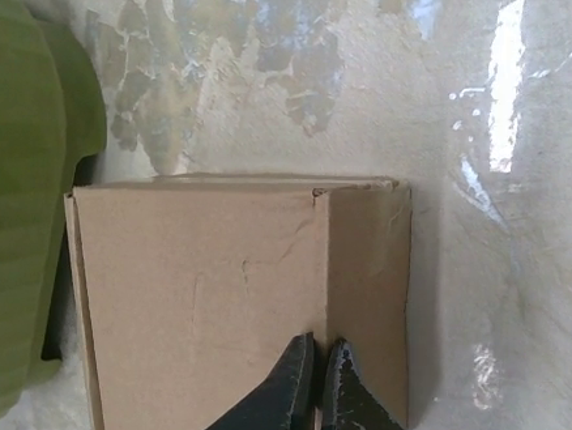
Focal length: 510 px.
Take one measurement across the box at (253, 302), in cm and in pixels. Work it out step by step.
Physical span ≈ 12.0 cm
Edges: (79, 320), (407, 288)
Apparent span = √((407 − 79)² + (320 − 288)²) = 330 px
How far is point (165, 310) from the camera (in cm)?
16.6
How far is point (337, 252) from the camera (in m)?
0.139
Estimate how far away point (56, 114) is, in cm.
22.3
